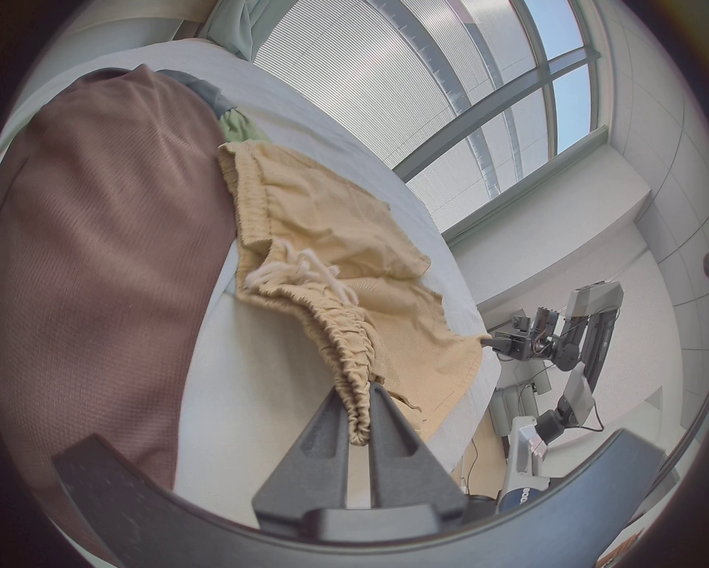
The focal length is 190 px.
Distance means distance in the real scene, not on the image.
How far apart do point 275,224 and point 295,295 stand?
10.4 cm

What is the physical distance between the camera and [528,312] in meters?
1.805

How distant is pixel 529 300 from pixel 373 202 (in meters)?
2.513

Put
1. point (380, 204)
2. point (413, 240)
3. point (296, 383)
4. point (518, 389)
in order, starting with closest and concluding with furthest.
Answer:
point (296, 383), point (380, 204), point (413, 240), point (518, 389)

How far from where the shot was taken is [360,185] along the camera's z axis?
1.604ft

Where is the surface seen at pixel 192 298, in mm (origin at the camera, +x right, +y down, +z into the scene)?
(-102, 8, 98)

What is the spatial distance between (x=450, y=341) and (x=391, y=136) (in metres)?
1.412

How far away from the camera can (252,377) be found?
4.81 inches

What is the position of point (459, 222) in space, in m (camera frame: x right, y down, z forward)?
(1.135, -0.671, 1.851)

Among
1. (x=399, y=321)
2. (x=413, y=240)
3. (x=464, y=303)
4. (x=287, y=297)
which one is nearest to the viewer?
(x=287, y=297)

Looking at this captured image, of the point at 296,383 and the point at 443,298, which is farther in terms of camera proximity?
the point at 443,298

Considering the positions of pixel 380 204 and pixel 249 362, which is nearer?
pixel 249 362

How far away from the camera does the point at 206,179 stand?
0.129 metres

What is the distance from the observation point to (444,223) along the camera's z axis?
6.242 ft

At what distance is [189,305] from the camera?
0.096m

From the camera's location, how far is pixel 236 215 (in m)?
0.152

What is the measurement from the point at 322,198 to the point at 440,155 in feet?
4.846

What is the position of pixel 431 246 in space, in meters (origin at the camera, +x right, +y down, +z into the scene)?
(0.345, -0.173, 0.807)

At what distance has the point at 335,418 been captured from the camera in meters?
0.063

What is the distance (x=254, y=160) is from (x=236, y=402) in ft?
0.735

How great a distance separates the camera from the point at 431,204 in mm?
1658

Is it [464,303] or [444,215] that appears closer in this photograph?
[464,303]

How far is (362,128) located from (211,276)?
1395mm
